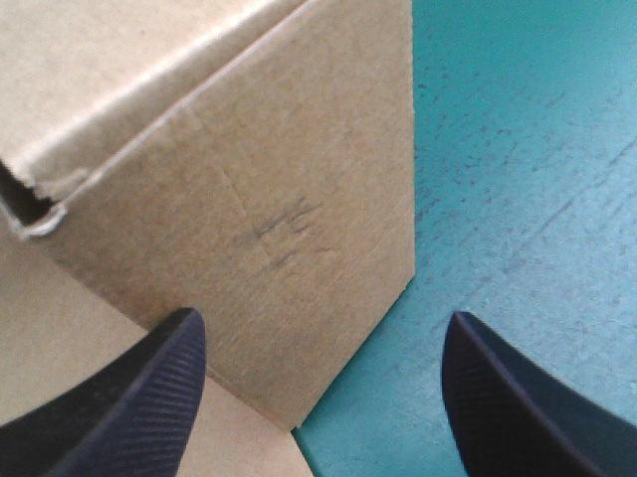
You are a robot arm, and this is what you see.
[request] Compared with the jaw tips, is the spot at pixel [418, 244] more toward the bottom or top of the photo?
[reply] The spot at pixel [418, 244] is nearer the top of the photo than the jaw tips.
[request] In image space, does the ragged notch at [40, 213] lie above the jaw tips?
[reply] Yes.
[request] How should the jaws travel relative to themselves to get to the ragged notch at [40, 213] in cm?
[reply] For the jaws to reach the ragged notch at [40, 213], they need to travel 4.6cm to the left, 4.5cm up and 2.7cm back.
